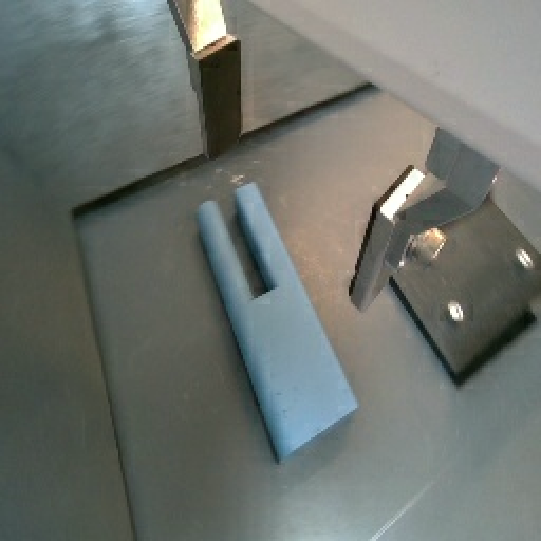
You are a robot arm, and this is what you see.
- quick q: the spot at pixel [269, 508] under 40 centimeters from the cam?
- yes
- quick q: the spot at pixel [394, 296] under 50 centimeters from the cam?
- yes
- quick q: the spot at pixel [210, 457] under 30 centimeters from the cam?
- yes
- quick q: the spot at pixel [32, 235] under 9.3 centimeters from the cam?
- no
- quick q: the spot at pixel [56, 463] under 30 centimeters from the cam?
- yes
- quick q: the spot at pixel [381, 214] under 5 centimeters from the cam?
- no
